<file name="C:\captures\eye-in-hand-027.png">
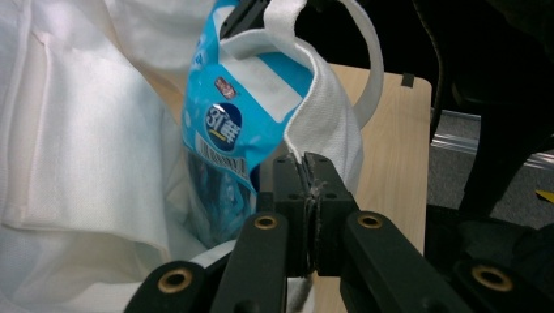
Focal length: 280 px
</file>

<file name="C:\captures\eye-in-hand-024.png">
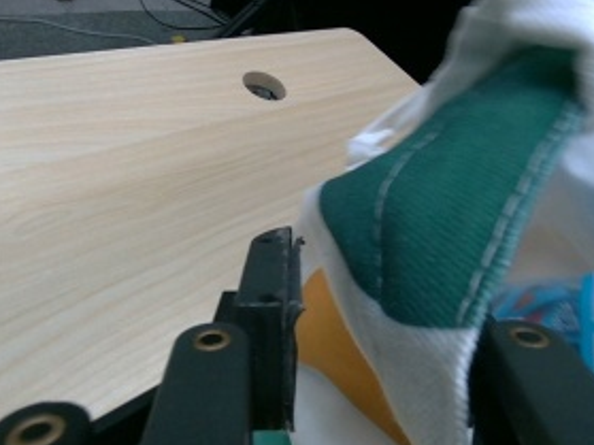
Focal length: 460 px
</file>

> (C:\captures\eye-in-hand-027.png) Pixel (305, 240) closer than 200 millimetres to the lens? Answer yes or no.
yes
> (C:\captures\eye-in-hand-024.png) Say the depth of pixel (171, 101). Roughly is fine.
around 431 millimetres
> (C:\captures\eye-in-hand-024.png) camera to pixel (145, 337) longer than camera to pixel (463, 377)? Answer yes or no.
yes
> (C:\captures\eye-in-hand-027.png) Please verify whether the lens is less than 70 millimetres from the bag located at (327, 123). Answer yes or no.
no
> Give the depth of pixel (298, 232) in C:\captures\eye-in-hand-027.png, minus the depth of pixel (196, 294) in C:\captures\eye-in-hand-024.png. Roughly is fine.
-233 millimetres
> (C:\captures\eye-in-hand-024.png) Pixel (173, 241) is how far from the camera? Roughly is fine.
around 333 millimetres
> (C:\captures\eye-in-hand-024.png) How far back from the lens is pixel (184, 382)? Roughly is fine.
around 62 millimetres
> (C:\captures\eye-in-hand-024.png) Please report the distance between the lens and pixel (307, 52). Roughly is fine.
around 595 millimetres
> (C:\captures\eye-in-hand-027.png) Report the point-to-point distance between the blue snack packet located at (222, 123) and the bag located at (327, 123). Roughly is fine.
around 72 millimetres
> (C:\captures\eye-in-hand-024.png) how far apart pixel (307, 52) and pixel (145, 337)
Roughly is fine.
around 438 millimetres
